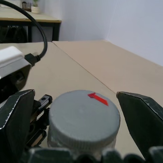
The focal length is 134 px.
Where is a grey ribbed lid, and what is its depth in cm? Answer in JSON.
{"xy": [83, 119], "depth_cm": 7.6}
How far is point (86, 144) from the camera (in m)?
0.07
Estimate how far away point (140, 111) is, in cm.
7.3
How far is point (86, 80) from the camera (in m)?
0.43
